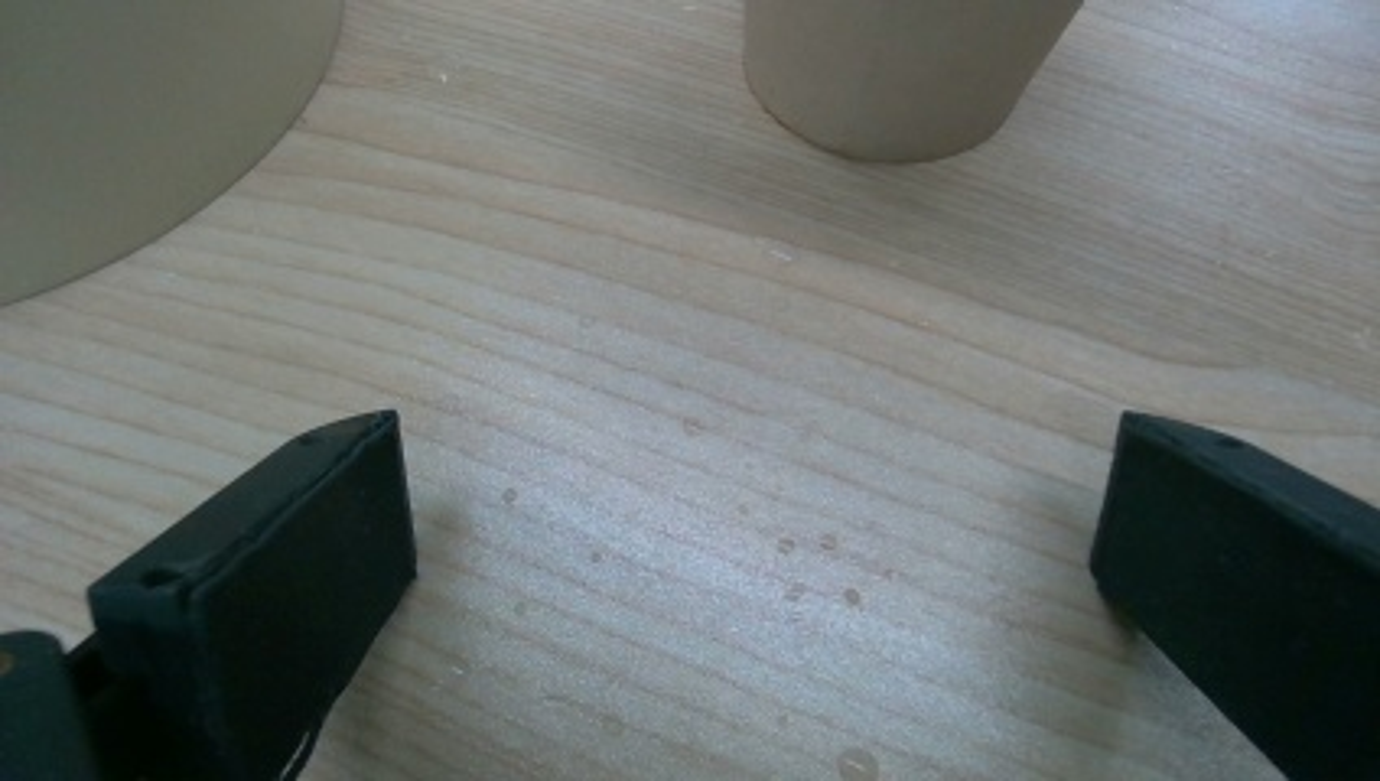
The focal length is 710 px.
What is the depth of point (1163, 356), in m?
0.11
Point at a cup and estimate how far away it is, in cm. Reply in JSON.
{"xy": [893, 63], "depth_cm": 10.8}
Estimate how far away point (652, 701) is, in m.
0.09
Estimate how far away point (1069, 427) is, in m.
0.11
